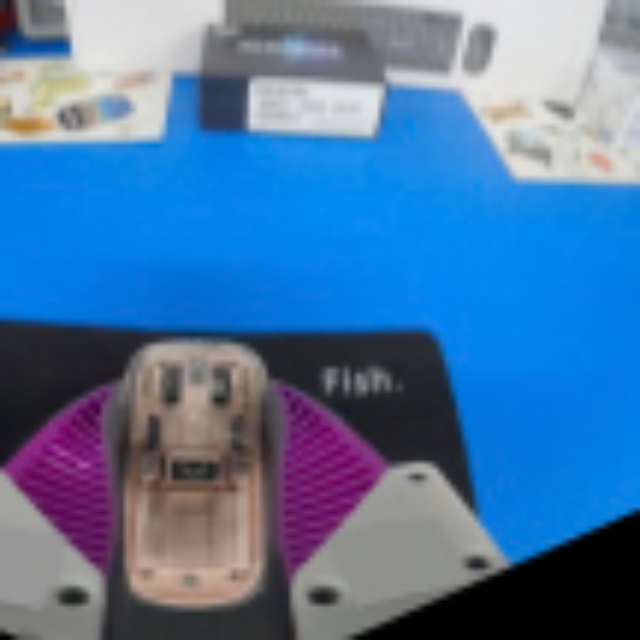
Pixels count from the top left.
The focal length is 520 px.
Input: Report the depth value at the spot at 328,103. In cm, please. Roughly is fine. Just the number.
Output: 37
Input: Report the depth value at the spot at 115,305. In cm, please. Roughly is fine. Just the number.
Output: 27
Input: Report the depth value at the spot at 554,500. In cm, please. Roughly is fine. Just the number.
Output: 24
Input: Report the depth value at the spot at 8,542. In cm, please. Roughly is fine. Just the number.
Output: 8
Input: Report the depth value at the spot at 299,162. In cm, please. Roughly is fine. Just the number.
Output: 37
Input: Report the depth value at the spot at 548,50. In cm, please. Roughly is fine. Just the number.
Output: 44
